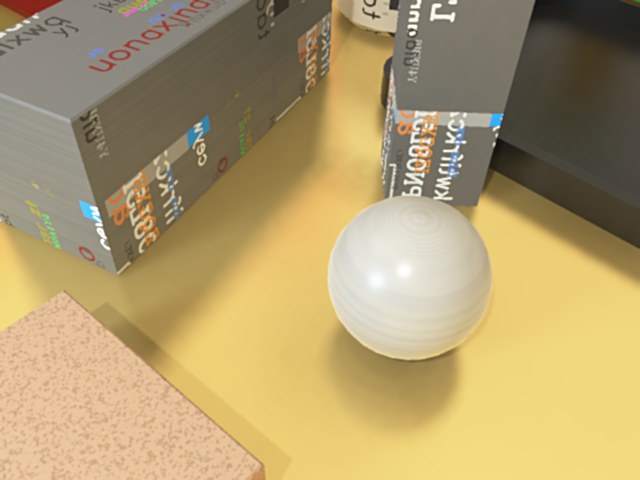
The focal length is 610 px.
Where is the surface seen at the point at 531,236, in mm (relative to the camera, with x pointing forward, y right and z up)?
(271, 94, 2)

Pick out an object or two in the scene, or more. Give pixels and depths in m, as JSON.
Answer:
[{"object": "ball", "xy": [410, 277], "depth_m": 0.186}]

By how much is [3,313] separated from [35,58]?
0.315 ft

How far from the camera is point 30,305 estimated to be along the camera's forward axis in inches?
9.31

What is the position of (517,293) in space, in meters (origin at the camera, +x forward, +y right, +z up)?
(0.248, 0.080, -0.022)

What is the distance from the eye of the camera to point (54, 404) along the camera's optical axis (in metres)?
0.17

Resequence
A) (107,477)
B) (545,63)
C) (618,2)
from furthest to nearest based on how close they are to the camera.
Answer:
(618,2)
(545,63)
(107,477)

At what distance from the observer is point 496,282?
0.25 meters

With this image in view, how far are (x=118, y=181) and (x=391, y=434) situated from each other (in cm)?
13.3

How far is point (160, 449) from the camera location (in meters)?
0.17

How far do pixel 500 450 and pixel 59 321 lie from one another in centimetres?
14.8

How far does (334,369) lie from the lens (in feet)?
0.72

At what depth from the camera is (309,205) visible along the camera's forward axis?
28.2cm

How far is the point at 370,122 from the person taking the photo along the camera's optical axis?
33.0cm

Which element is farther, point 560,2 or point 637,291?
point 560,2

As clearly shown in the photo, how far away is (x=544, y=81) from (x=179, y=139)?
224mm

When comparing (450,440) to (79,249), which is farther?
(79,249)

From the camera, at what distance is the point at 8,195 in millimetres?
248
